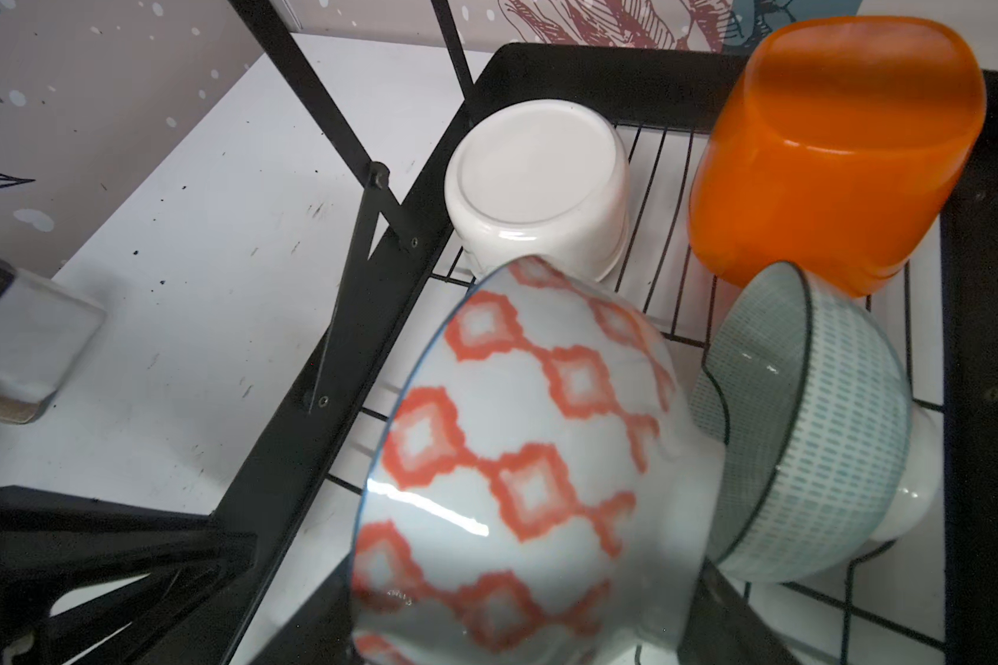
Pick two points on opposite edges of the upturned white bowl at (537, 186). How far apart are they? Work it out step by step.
Real size ≈ 9.9 cm
Edge pixels: (444, 185), (628, 193)
Size in pixels = √((628 - 444)² + (193 - 185)²) = 184 px
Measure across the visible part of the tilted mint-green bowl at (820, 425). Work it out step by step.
Real size ≈ 10.4 cm
Edge pixels: (736, 302), (849, 556)
Size in pixels = √((849 - 736)² + (556 - 302)²) = 278 px
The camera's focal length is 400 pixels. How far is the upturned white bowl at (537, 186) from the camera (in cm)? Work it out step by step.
Distance from the camera = focal length · real size / size in pixels = 400 · 9.9 / 184 = 21.5 cm
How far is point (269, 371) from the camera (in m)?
0.28
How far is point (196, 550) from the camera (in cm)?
15.8
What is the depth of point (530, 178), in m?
0.21
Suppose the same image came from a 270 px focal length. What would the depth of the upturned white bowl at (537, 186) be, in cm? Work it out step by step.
Distance from the camera = focal length · real size / size in pixels = 270 · 9.9 / 184 = 14.5 cm
